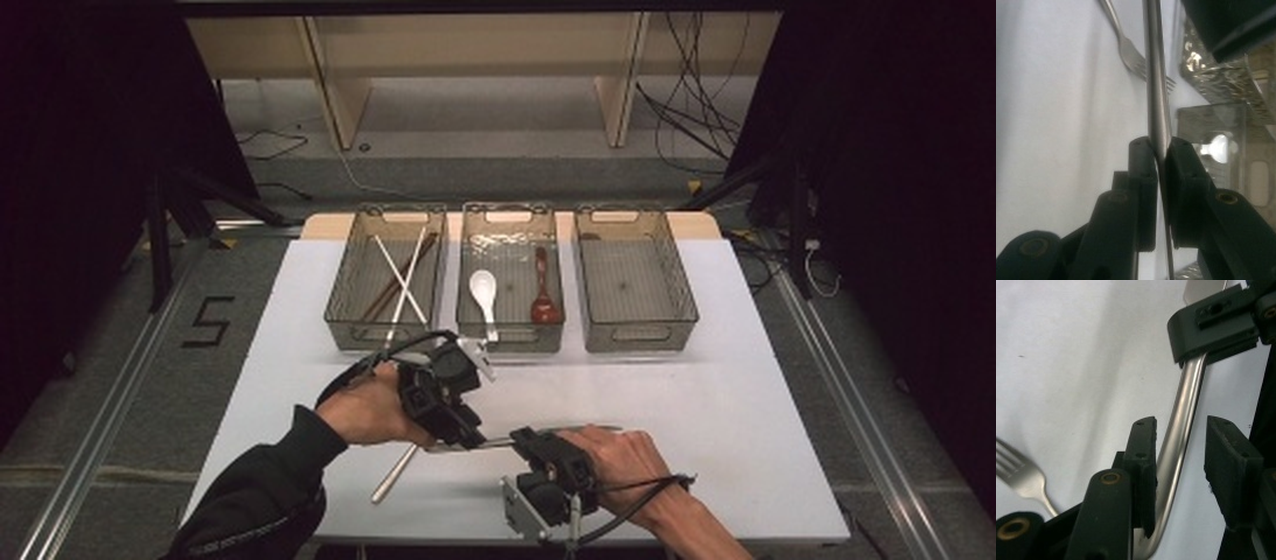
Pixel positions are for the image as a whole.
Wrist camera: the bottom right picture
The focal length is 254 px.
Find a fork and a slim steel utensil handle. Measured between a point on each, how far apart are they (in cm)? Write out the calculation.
Fork: at (1009, 467), depth: about 18.8 cm
Slim steel utensil handle: at (1188, 397), depth: about 8.9 cm
Offset in the image plane: about 13.0 cm
Depth offset = 18.8 - 8.9 = 9.9 cm
Straight-line distance = sqrt(offset in the image plane^2 + depth offset^2) = sqrt(13.0^2 + 9.9^2) = 16.3 cm
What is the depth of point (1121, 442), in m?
0.204
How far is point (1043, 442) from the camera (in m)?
0.194
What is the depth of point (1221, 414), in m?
0.221
